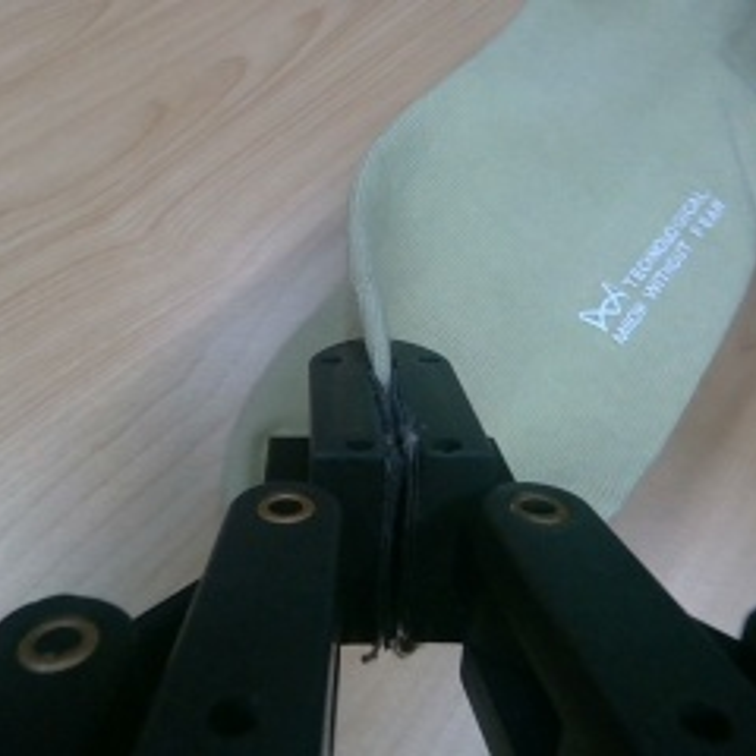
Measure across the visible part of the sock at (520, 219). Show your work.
True span ≈ 7.1 cm
Endpoints: (383, 142), (723, 334)
Apparent span = sqrt((723 - 383)^2 + (334 - 142)^2) = 390 px
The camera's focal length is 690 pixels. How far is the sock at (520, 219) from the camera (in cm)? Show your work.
Depth = focal length * true span / apparent span = 690 * 7.1 / 390 = 12.6 cm
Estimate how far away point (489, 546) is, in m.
0.070
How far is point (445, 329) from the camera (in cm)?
11.2
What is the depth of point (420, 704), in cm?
17.6
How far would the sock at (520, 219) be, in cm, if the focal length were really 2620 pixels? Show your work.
Depth = focal length * true span / apparent span = 2620 * 7.1 / 390 = 47.7 cm
